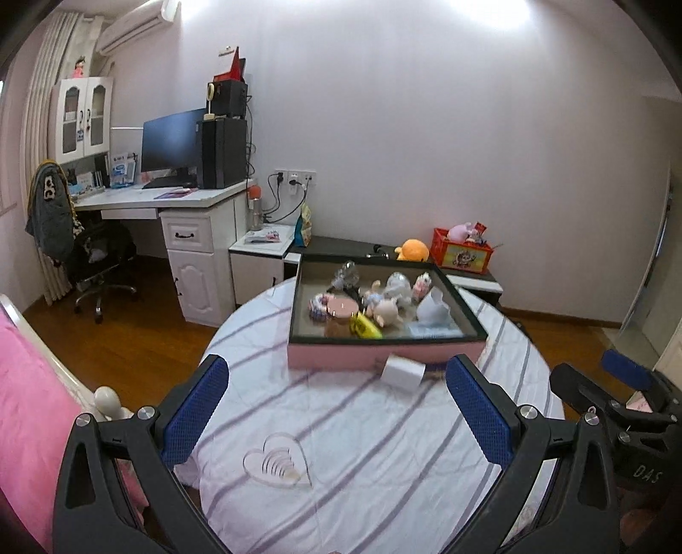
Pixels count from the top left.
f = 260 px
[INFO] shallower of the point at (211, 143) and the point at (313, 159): the point at (211, 143)
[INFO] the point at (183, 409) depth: 2.6 in
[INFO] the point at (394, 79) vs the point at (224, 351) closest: the point at (224, 351)
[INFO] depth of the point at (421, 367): 11.9 in
